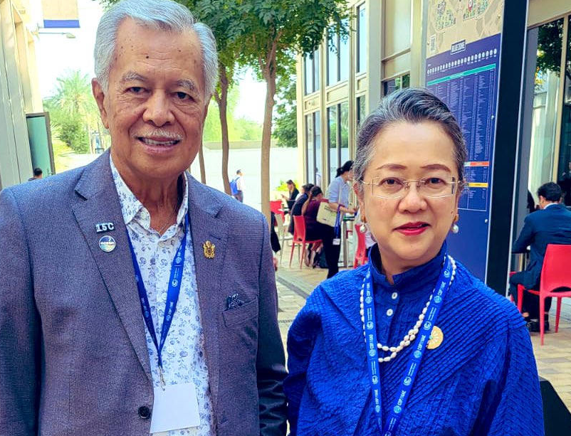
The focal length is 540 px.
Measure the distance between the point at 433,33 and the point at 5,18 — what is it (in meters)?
13.9

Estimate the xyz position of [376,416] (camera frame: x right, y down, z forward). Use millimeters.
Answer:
(198, 433, 1157)

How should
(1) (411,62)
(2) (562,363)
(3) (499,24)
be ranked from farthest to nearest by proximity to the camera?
(1) (411,62)
(2) (562,363)
(3) (499,24)

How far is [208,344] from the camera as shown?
1.27m

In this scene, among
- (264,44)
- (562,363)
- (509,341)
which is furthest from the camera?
(264,44)

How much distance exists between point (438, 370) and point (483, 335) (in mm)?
120

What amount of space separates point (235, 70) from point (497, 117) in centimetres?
1289

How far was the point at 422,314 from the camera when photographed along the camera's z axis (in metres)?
1.22

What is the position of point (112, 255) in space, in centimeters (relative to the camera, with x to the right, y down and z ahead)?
(-39, 9, 122)

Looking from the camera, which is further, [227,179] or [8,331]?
[227,179]

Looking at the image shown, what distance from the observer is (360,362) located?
1227 mm

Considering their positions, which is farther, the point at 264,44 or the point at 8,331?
the point at 264,44

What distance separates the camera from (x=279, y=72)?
1165 centimetres

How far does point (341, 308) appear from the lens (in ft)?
4.36

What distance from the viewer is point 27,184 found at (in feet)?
4.04

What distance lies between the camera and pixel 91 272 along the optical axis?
1.19 meters

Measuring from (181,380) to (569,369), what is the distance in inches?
176

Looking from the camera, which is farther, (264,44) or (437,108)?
(264,44)

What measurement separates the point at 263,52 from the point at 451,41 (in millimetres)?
6048

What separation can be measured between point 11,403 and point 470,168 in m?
2.82

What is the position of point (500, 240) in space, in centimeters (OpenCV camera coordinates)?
(122, 13, 307)

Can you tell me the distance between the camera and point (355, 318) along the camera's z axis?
1.29 m

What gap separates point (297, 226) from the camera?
1073 centimetres
